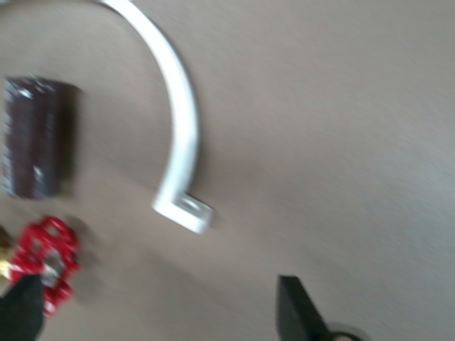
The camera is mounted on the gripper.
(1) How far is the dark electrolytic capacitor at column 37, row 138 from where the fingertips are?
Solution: 0.100 m
